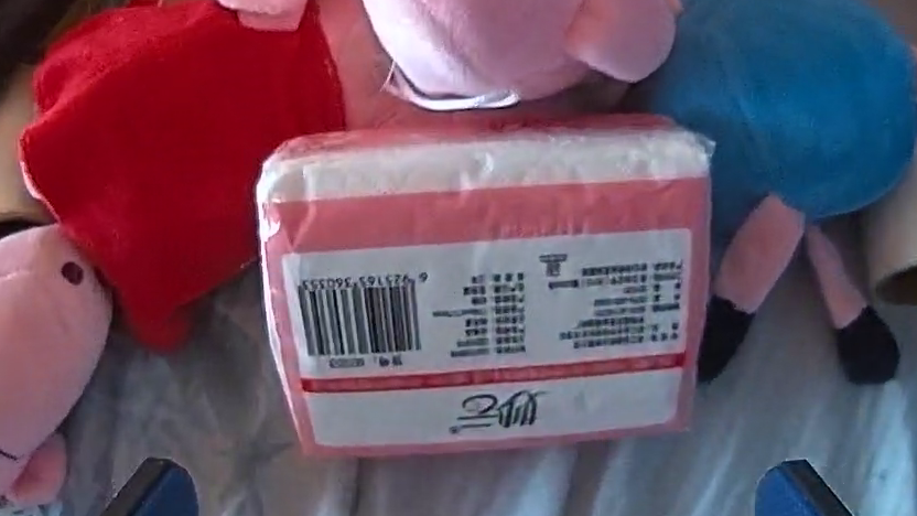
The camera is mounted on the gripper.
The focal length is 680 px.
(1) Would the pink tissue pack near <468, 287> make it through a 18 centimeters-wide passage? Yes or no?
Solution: yes
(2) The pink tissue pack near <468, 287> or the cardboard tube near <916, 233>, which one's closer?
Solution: the pink tissue pack
